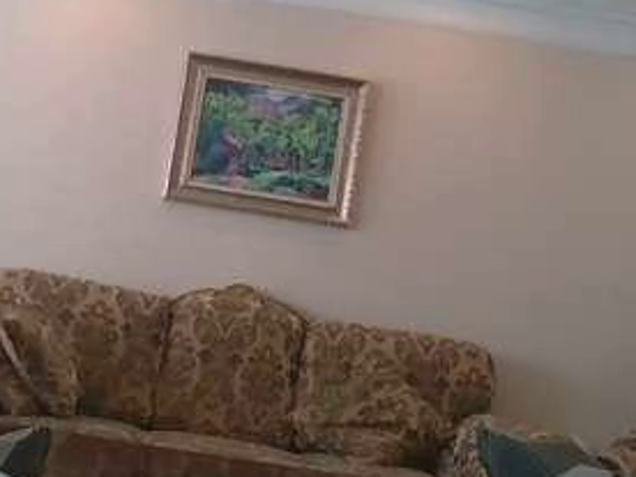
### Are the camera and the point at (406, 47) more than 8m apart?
no

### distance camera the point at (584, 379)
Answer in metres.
3.87

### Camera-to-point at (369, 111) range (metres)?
3.90

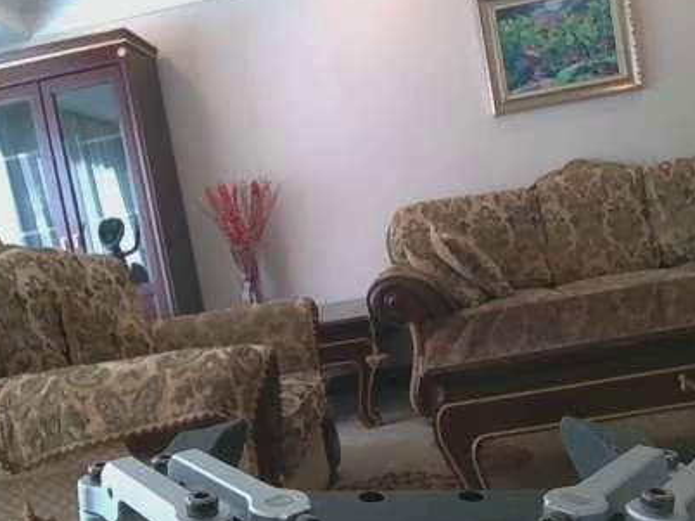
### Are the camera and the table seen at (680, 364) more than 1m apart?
yes

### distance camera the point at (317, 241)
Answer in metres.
3.77

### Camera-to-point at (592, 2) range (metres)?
3.52

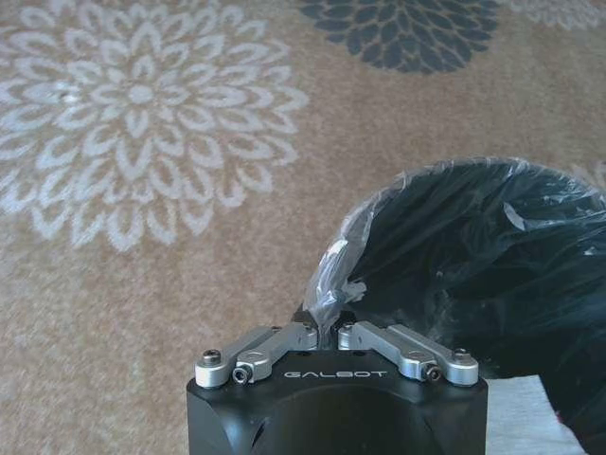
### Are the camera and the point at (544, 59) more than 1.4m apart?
no

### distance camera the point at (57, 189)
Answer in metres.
0.44

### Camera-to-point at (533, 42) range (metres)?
0.65

